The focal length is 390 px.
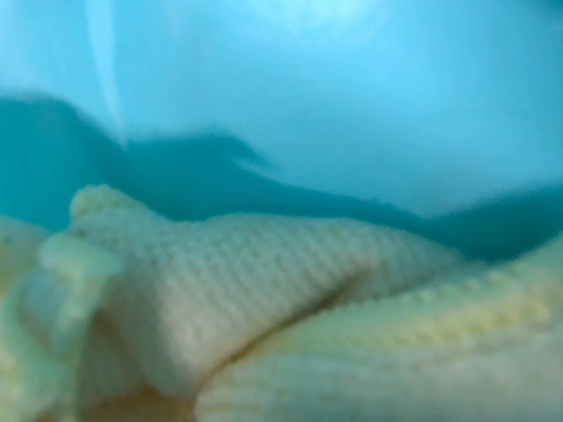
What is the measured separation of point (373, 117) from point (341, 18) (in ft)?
0.056

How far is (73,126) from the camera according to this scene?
83 mm

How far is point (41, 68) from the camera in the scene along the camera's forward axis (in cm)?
7.8

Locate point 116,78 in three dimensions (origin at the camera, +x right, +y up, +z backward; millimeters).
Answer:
(-33, 25, -76)

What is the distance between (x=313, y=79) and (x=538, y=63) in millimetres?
37

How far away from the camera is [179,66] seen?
7.3 centimetres

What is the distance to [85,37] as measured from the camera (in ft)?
0.241

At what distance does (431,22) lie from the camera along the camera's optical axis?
0.201 ft

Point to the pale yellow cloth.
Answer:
[332, 331]

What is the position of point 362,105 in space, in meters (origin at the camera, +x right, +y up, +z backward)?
(0.015, 0.018, -0.068)

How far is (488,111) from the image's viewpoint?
66mm

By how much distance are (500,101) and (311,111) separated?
3.3cm

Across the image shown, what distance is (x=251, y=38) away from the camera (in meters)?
0.067

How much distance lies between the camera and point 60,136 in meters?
0.084

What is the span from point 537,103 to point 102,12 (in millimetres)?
80
